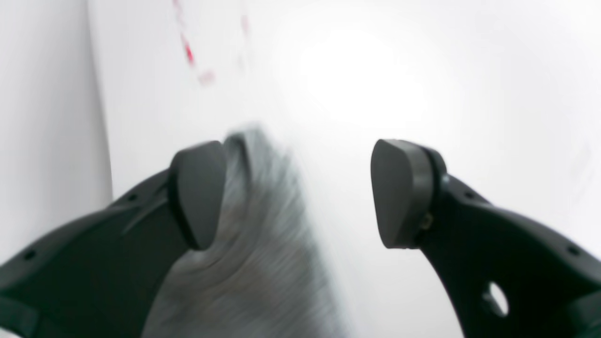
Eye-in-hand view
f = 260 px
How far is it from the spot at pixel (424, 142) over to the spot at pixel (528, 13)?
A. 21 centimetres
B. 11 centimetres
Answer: B
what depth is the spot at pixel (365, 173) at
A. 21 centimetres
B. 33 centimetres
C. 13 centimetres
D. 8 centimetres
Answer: A
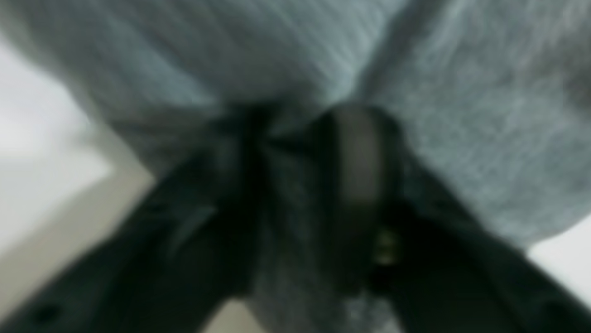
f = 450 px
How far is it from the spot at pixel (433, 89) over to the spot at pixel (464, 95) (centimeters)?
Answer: 1 centimetre
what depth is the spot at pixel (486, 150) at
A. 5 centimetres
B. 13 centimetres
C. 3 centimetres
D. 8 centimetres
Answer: B
